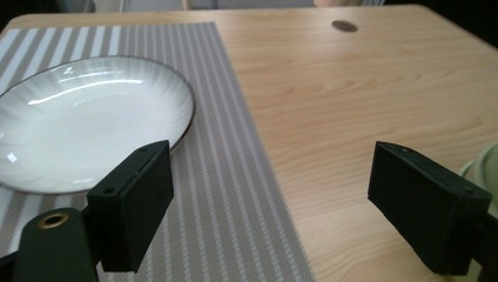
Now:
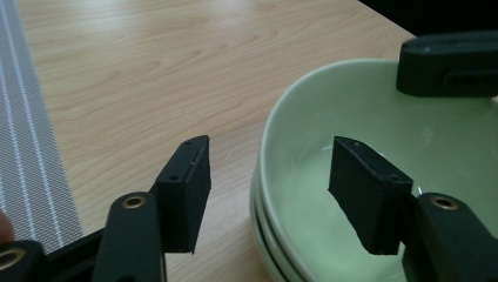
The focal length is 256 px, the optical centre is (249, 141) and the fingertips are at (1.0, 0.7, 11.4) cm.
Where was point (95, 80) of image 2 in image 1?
[278, 91]
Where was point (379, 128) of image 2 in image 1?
out of view
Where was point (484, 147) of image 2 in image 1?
out of view
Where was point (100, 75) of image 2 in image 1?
[281, 88]
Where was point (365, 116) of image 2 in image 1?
out of view
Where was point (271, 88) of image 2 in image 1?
[420, 123]
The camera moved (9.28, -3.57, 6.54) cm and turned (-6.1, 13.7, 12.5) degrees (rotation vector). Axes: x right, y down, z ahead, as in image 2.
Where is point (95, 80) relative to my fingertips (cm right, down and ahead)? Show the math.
Same point in image 1: (278, 91)
Lens distortion: small
Corrected for the turn = (278, 91) rotated by (6.1, -13.7, -12.5) degrees = (202, 63)
Parallax in x = 202 - 95 = 107 px
Pixels from centre = 202 - 249 = -47 px
Depth = (focal length * move right - pixels from centre * move ahead) / parallax = (256 * 9.28 - (-47) * 6.54) / 107 = (2375.68 - (-307.38)) / 107 = 2683.06 / 107 = 25.1 cm
Right of the camera = (x - centre x) * depth / focal length = (95 - 249) * 25.1 / 256 = -15.1 cm
Down from the camera = (y - centre y) * depth / focal length = (80 - 141) * 25.1 / 256 = -6.0 cm
Offset = (right, down, depth) - fingertips = (-15.1, -6.0, 25.1) - (1.0, 0.7, 11.4) = (-16.1, -6.7, 13.7) cm
Between the fingers? no
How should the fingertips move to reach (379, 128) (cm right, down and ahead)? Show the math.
Same point in image 1: out of view, so can't triangulate
Depth ~ 14.9 cm
Right of the camera = (x - centre x) * depth / focal length = (379 - 249) * 14.9 / 256 = 7.6 cm
Down from the camera = (y - centre y) * depth / focal length = (128 - 141) * 14.9 / 256 = -0.8 cm
Offset = (right, down, depth) - fingertips = (7.6, -0.8, 14.9) - (1.0, 0.7, 11.4) = (6.6, -1.5, 3.5) cm
Between the fingers? no
